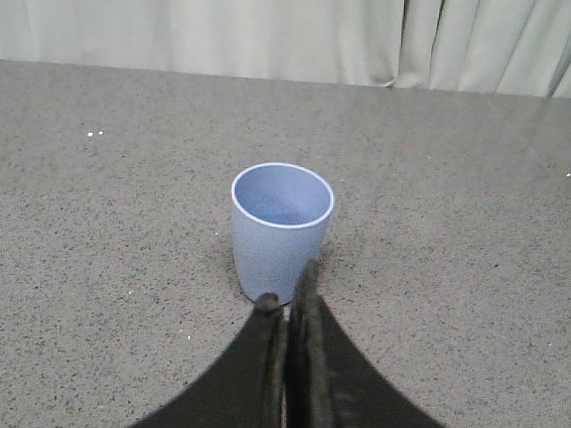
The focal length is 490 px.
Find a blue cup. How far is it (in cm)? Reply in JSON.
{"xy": [282, 203], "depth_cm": 42.2}
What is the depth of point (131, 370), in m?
0.363
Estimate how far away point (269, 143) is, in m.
0.616
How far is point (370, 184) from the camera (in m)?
0.576
